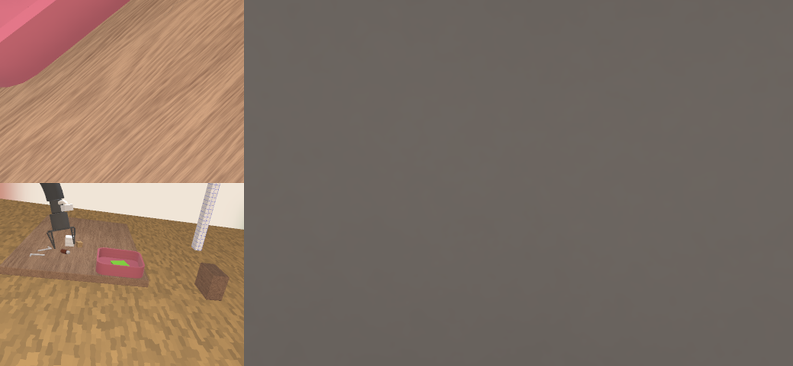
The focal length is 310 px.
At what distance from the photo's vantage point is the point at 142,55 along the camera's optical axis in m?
0.209

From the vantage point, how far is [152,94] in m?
0.199

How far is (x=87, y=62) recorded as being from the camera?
8.53 inches

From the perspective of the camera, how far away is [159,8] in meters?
0.217

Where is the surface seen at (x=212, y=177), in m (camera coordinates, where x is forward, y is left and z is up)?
(0.174, -0.053, -0.051)

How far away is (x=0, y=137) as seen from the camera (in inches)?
8.39

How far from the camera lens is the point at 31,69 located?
0.703 ft

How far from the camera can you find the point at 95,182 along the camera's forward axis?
18.9 centimetres

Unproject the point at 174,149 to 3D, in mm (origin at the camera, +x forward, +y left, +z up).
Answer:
(184, -32, -35)

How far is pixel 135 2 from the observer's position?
8.80 inches

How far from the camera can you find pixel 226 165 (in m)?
0.174
